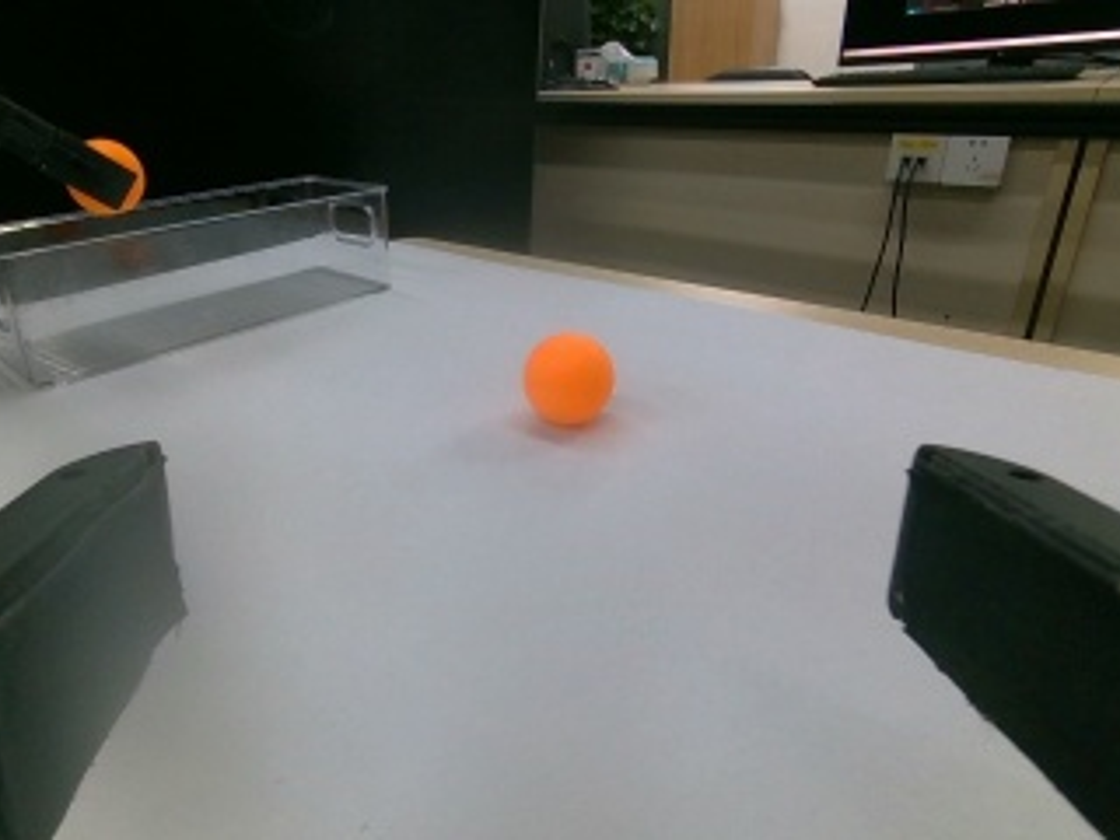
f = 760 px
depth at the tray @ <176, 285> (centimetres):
43.7
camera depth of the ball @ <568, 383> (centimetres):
31.7
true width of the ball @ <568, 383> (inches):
1.5
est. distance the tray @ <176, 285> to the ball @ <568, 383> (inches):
9.8
